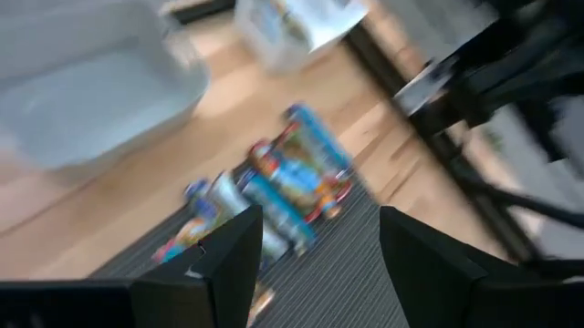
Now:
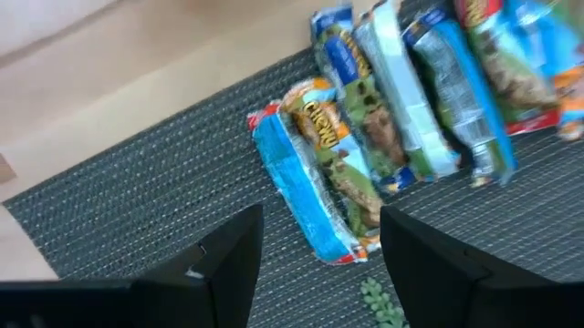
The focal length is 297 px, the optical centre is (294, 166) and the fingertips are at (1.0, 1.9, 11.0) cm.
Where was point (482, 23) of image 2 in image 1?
[272, 173]
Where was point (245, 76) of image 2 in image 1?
[149, 228]
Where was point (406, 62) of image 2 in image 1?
[241, 201]
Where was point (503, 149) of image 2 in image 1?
[304, 231]
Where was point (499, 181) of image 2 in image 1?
[310, 249]
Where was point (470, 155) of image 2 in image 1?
[289, 240]
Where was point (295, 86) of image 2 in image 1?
[182, 227]
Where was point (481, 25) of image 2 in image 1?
[272, 175]
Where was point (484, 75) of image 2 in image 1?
[282, 197]
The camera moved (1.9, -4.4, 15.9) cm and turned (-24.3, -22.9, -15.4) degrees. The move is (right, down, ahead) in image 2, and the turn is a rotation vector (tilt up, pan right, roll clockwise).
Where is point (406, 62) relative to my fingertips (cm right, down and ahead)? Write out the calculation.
Match in image 1: (241, 201)
Lens distortion: small
With the camera's turn undone = (241, 201) rotated by (24.3, 22.9, 15.4) degrees = (372, 72)
Shift in x = 372 − 406 = -34 px
Pixels from centre = 372 − 294 = 78 px
Depth = (focal length × move right − pixels from centre × move ahead) / shift = (297 × 1.9 − 78 × 15.9) / (-34) = (564.3 − 1240.2) / (-34) = -675.9 / (-34) = 19.9 cm
Right of the camera ≈ 7.6 cm
Down from the camera ≈ -7.1 cm
Offset = (right, down, depth) − fingertips = (7.6, -7.1, 19.9) − (1.0, 1.9, 11.0) = (6.6, -9.0, 8.9) cm
Between the fingers? no
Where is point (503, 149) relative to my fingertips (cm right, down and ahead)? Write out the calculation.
Match in image 1: (304, 231)
Lens distortion: small
With the camera's turn undone = (304, 231) rotated by (24.3, 22.9, 15.4) degrees = (429, 121)
Shift in x = 429 − 503 = -74 px
Pixels from centre = 429 − 294 = 135 px
Depth = (focal length × move right − pixels from centre × move ahead) / shift = (297 × 1.9 − 135 × 15.9) / (-74) = (564.3 − 2146.5) / (-74) = -1582.2 / (-74) = 21.4 cm
Right of the camera ≈ 15.2 cm
Down from the camera ≈ -1.2 cm
Offset = (right, down, depth) − fingertips = (15.2, -1.2, 21.4) − (1.0, 1.9, 11.0) = (14.2, -3.1, 10.4) cm
Between the fingers? no
